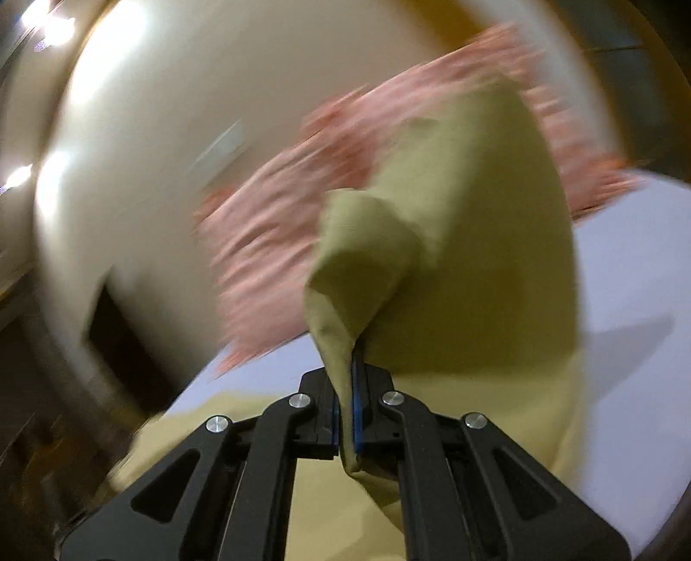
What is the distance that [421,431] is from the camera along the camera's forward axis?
61mm

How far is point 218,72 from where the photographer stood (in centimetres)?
50.8

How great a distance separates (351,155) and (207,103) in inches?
18.56

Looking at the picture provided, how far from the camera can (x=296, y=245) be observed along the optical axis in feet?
1.77

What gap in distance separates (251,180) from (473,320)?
23.16 inches

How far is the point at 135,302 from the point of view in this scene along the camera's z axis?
0.96 meters

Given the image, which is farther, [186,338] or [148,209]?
[186,338]

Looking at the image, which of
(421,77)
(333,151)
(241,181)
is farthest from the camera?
(241,181)

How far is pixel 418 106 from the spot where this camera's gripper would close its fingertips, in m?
0.41

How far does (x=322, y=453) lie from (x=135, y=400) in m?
1.67

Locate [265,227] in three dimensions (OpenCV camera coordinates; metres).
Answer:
(-0.172, -0.117, 0.553)

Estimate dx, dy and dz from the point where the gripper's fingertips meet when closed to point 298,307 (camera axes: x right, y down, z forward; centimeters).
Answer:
(-9.0, 1.3, 37.1)

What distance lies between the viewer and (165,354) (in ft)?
3.46

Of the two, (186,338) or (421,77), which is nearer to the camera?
(421,77)

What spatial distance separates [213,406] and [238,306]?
9.39 inches

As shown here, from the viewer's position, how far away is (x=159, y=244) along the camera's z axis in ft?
2.60

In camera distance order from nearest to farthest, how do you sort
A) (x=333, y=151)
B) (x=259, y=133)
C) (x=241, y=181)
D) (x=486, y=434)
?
(x=486, y=434), (x=333, y=151), (x=259, y=133), (x=241, y=181)

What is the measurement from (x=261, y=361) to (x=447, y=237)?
1.561ft

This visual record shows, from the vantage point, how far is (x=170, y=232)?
0.76 metres

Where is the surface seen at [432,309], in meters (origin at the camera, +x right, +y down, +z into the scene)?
(0.042, 0.013, 0.123)

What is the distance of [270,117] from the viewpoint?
54.9 cm

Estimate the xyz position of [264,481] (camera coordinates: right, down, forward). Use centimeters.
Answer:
(-1.8, 4.5, 4.5)

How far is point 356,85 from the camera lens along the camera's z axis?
47.8 cm

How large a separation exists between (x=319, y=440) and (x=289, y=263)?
0.48m

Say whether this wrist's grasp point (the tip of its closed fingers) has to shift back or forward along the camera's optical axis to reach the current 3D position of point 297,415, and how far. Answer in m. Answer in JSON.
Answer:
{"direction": "back", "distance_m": 0.059}

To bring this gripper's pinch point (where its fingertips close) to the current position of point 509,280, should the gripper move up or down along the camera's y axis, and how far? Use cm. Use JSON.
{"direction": "up", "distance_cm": 3.7}
